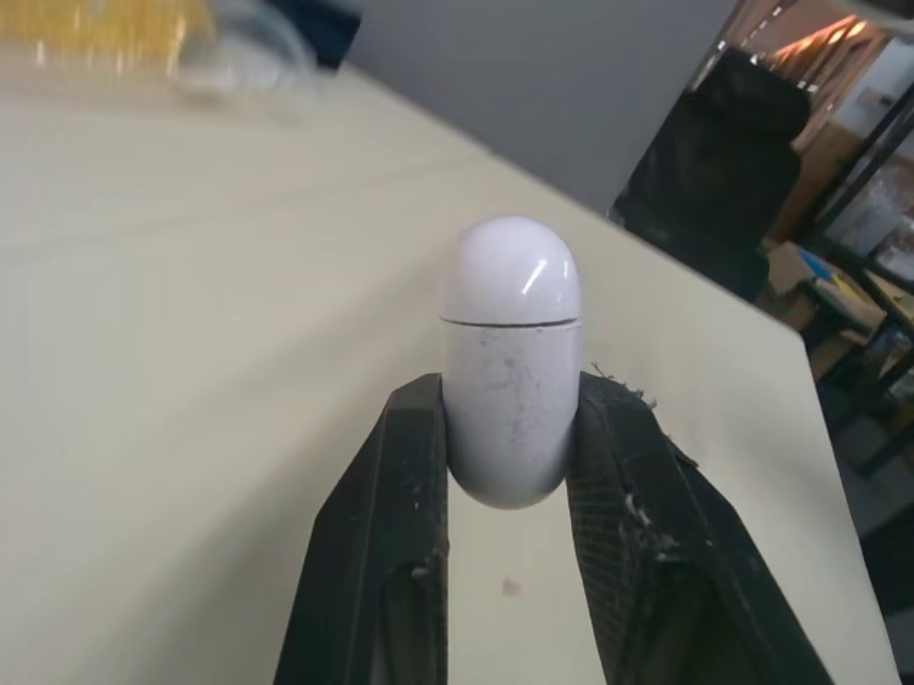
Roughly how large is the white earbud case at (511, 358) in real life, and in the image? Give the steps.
True size ≈ 4.2 cm
Opposite edges: (511, 216), (511, 508)
Size in the image = 508 - 216 = 292 px
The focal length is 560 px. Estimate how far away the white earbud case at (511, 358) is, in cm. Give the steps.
Distance = focal length * true size / size in the image = 560 * 4.2 / 292 = 8.1 cm
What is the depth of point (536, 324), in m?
0.07
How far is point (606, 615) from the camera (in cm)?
6.9
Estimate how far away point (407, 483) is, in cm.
6.6
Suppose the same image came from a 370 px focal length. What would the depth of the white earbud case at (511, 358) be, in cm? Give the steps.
Distance = focal length * true size / size in the image = 370 * 4.2 / 292 = 5.3 cm
